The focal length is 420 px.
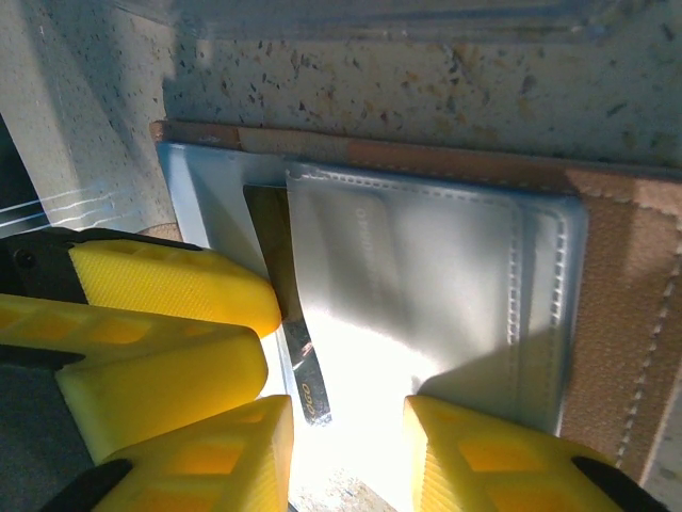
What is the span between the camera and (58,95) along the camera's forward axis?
249 mm

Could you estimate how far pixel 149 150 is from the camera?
0.571 ft

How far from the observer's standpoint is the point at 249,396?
9.4 centimetres

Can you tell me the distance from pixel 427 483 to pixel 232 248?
0.09 m

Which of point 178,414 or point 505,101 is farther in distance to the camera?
point 178,414

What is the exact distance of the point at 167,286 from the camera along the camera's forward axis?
0.12m

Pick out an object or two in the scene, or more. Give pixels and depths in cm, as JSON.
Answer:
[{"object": "grey-blue pocket", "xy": [426, 267], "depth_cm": 7.4}]

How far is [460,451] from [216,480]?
37 millimetres

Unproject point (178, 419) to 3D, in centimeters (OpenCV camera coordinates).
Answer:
(-3.2, 3.1, 8.2)

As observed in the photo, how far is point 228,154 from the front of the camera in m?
0.11

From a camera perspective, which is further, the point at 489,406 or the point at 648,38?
the point at 489,406

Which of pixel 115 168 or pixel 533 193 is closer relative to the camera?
pixel 533 193

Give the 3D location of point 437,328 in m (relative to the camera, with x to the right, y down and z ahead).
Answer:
(0.018, 0.013, 0.078)

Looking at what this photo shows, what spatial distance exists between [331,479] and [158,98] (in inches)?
6.32

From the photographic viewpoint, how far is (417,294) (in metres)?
0.08

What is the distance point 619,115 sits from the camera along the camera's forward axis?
5.2 cm

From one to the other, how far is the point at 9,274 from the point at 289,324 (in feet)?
0.27

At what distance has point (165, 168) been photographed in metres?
0.14
